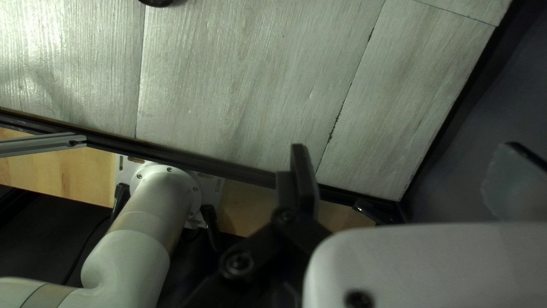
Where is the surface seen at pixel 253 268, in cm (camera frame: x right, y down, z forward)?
(-0.6, 3.5, 9.7)

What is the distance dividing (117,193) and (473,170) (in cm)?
60.1

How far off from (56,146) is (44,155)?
0.095 meters

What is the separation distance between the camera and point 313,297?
0.073m

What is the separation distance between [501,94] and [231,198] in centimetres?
46.9

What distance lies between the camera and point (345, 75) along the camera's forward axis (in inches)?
18.14

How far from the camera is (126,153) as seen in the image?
1.656 feet

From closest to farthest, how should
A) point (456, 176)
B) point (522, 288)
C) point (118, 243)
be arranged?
point (522, 288) → point (118, 243) → point (456, 176)

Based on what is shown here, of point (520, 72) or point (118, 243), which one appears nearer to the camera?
point (118, 243)

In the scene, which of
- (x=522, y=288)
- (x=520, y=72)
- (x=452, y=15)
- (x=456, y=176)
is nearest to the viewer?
(x=522, y=288)

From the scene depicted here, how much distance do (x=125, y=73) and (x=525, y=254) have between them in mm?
498

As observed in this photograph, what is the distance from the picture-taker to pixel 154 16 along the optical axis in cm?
42.4

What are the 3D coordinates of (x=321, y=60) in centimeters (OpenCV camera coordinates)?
(6.8, -13.4, 45.1)

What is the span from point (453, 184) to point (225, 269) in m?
0.534

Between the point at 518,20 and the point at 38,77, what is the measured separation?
73.7 cm

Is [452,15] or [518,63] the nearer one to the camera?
[452,15]

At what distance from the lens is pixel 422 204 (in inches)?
21.11

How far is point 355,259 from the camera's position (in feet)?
0.252

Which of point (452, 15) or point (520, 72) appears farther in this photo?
point (520, 72)

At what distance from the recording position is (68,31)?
43.5 centimetres

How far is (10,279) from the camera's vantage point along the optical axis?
308 millimetres

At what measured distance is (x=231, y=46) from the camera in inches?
17.42

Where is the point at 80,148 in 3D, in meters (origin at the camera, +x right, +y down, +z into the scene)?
(-0.325, -0.009, 0.523)
